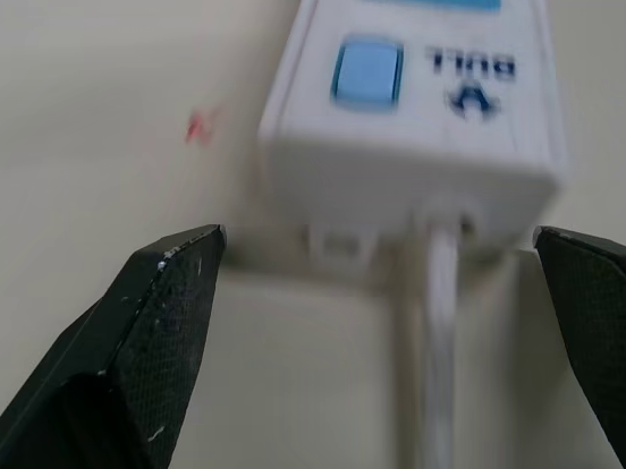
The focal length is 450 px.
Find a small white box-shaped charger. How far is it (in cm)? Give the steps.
Position in the image: (412, 112)
Endpoints: (272, 90), (556, 90)
Span in pixels = 556 − 272 = 284 px
Physical span ≈ 5.5 cm
Depth = focal length × physical span ÷ span in pixels = 450 × 5.5 ÷ 284 = 8.7 cm
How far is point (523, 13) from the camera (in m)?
0.098
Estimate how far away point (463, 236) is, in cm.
8.9
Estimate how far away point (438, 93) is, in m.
0.083
